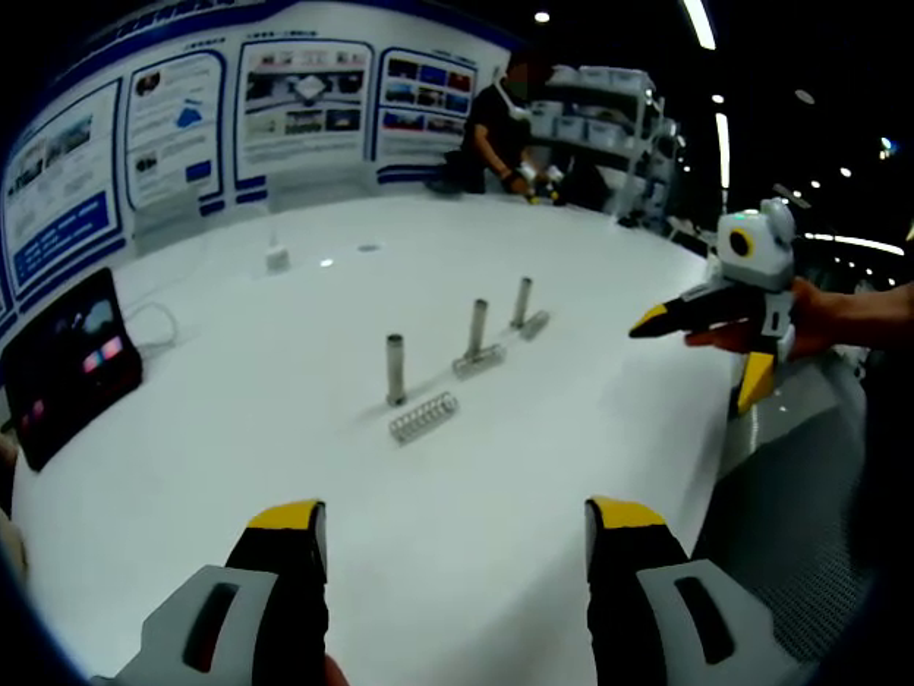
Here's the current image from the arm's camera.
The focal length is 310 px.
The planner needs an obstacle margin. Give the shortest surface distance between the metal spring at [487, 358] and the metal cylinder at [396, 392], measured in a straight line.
~5.4 cm
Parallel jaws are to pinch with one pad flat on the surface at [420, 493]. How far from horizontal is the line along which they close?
~90 degrees
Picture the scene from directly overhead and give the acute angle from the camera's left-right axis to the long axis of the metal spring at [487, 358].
~41 degrees
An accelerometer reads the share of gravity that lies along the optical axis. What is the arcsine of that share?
~34 degrees
